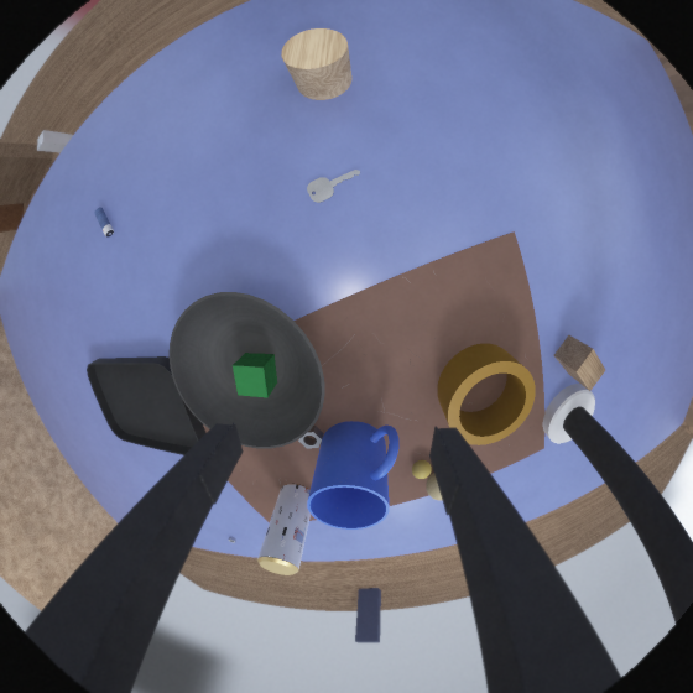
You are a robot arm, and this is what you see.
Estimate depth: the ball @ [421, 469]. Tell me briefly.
Somewhere near 303 millimetres.

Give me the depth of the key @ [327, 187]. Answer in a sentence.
I'd say 219 millimetres.

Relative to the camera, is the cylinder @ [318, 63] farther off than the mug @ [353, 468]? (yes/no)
No

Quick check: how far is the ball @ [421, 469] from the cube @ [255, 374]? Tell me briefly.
Roughly 229 millimetres.

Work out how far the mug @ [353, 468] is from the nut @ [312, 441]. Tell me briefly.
Roughly 95 millimetres in a straight line.

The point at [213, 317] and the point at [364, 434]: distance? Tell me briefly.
Approximately 207 millimetres.

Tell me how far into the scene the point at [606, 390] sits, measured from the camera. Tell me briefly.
Somewhere near 270 millimetres.

